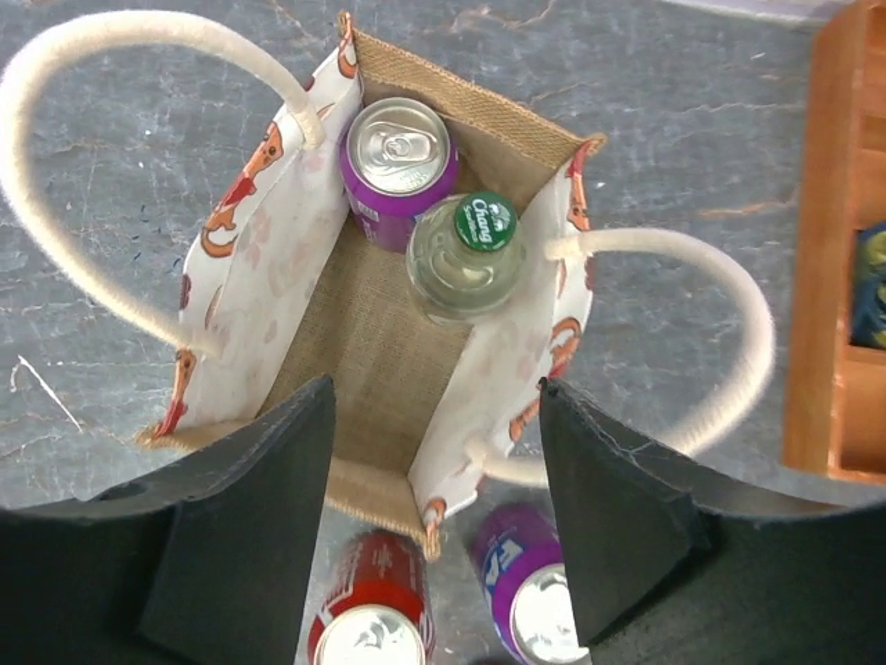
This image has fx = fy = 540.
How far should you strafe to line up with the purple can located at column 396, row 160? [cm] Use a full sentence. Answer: Measured sideways from the fingers, the position of the purple can located at column 396, row 160 is 2.2 cm to the left.
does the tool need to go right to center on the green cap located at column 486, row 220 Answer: Yes.
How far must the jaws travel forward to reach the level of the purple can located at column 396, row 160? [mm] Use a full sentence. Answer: Along where the gripper points, the separation between its tips and the purple can located at column 396, row 160 is 167 mm.
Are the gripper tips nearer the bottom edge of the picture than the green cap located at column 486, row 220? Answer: Yes.
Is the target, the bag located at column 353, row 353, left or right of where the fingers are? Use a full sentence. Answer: For alignment with the bag located at column 353, row 353, the direction of travel is left.
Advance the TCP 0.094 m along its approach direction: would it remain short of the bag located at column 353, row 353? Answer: Yes.
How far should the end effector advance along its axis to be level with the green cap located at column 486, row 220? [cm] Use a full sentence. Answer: The approach depth from the fingertips to the green cap located at column 486, row 220 is about 9.7 cm.
